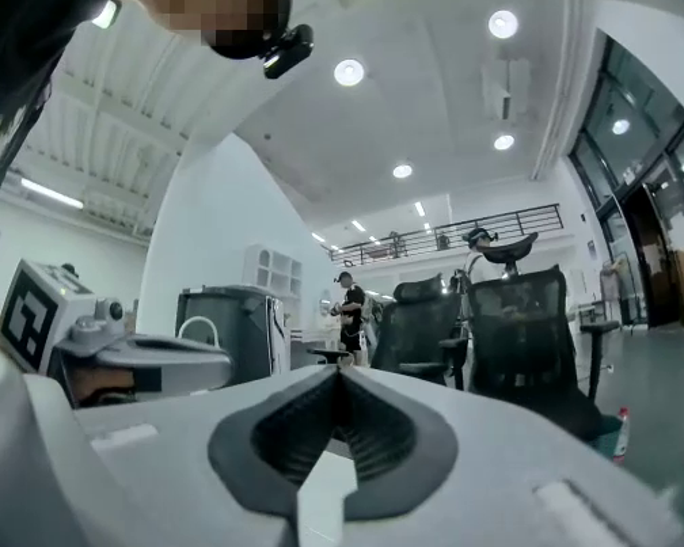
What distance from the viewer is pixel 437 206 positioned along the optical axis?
7.146 metres

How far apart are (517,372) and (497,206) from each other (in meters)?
6.184

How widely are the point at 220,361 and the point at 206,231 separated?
8.509 feet

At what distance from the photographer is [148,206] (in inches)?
89.92

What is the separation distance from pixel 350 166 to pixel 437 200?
3.398m

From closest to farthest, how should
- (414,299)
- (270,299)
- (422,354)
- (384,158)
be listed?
(422,354) < (414,299) < (270,299) < (384,158)

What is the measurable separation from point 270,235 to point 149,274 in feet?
7.495

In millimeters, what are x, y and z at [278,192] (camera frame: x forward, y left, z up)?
(3639, 1197, 1552)

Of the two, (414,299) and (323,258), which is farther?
(323,258)

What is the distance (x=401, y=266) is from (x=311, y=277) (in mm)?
2993

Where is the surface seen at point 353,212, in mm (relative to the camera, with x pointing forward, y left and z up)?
(7748, -454, 2371)

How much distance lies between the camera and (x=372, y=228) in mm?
8376

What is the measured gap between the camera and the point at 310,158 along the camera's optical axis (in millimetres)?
5673

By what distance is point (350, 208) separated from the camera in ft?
25.253

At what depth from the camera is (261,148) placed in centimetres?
518.0

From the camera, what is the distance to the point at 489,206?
206.43 inches

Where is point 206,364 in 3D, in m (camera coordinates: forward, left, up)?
(0.144, 0.112, -0.076)

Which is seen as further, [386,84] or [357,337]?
[386,84]

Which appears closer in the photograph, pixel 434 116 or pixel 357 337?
pixel 357 337

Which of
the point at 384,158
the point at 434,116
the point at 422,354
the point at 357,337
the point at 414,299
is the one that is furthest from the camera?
the point at 384,158

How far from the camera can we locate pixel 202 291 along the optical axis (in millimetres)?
1151

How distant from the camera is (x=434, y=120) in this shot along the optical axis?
4267 millimetres

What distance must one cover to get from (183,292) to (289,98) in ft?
16.274
